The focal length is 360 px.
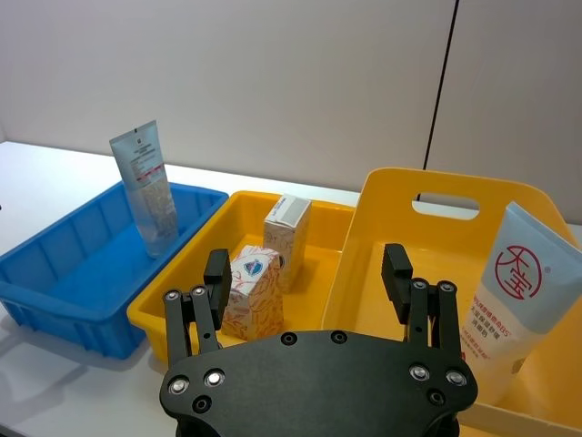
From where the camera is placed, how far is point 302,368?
10.9 cm

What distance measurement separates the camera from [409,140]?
563mm

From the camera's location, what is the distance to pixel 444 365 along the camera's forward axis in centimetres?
10.9

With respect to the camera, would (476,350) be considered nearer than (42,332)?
Yes

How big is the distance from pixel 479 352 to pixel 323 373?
233 millimetres

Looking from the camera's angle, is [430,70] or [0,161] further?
[0,161]

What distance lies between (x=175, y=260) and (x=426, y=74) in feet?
1.368

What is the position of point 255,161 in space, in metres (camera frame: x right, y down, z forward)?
(-0.071, -0.105, 0.678)

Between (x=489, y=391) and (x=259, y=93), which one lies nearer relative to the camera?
(x=489, y=391)

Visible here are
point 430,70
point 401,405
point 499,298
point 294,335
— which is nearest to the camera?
point 401,405

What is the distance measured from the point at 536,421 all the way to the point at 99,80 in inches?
31.14

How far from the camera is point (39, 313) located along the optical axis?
333mm

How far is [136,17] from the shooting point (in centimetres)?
58.4

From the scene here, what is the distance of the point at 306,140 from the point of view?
0.620 m

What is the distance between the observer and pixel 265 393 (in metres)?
0.102

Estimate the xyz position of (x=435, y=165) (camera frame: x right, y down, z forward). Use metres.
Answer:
(0.229, -0.083, 0.571)

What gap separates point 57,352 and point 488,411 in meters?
0.391

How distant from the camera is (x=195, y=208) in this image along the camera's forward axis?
51.8cm

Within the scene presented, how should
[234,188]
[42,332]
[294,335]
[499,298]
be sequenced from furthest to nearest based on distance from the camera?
[234,188]
[42,332]
[499,298]
[294,335]

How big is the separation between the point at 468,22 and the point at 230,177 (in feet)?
1.488

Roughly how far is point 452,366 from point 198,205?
1.468 feet

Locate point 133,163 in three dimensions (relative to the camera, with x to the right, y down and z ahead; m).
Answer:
(-0.177, -0.060, 0.396)

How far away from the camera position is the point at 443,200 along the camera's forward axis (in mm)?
596
